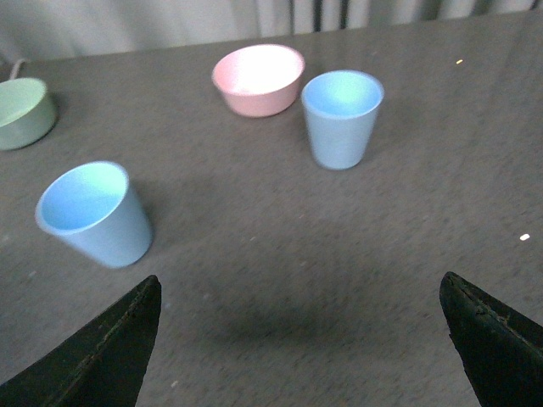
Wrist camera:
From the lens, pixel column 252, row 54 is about 48.4 centimetres away.
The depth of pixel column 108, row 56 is 62.0 centimetres.
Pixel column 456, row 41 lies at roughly 52.9 centimetres from the camera.
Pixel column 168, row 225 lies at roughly 35.4 centimetres from the camera.
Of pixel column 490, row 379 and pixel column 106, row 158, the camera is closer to pixel column 490, row 379.
